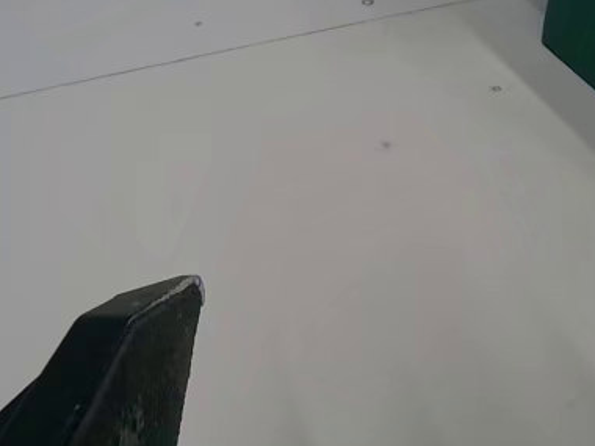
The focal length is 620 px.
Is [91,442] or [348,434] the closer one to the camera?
[91,442]

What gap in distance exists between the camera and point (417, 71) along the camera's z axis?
0.27 metres

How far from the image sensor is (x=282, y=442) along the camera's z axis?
0.15m

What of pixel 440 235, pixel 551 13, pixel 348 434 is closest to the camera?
pixel 348 434

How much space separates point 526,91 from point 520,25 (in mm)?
56

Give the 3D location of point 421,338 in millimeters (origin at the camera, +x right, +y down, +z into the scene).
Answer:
(35, 33, 170)

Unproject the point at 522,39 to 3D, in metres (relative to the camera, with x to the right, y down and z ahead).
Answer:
(0.105, -0.085, 0.279)

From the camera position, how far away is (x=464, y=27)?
292 mm

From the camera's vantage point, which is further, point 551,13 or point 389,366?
point 551,13

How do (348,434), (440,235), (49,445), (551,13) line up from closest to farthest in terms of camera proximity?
(49,445) → (348,434) → (440,235) → (551,13)

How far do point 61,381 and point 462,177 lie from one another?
0.570 feet

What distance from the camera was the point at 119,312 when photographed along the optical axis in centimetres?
8.1

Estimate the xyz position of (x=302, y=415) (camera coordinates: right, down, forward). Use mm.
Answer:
(2, 49, 157)

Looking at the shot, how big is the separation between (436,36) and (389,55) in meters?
0.03

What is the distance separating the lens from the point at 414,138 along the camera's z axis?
0.24m

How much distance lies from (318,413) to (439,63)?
0.578 ft

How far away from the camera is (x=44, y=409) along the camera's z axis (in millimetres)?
65

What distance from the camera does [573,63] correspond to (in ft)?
0.84

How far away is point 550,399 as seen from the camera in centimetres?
15.1

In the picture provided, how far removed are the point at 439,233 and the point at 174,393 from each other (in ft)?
0.42

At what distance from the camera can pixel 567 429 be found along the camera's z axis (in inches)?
5.69

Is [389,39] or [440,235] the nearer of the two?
[440,235]
